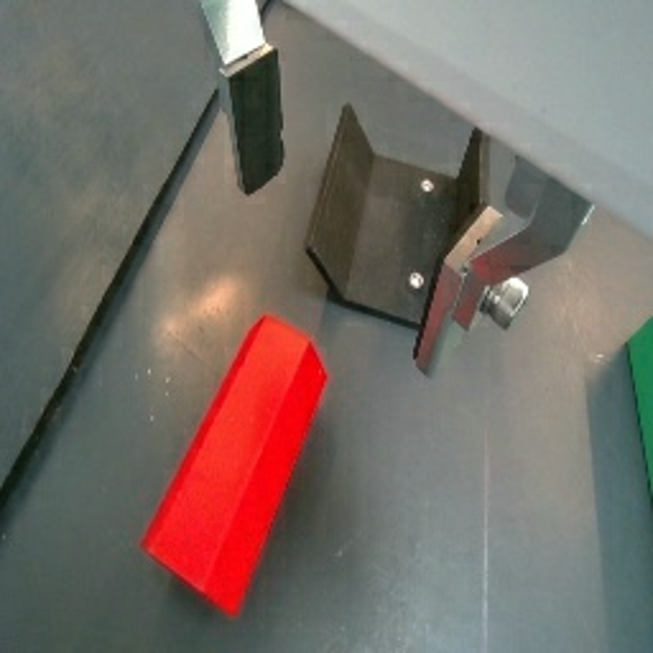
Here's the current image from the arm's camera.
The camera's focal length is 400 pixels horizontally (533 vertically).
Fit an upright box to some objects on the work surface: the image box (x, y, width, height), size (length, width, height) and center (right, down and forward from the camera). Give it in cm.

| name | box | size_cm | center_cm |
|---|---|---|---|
| red hexagonal block | [143, 316, 183, 299] | [9.9, 4.4, 4.5] | [-3.9, 5.1, 20.1] |

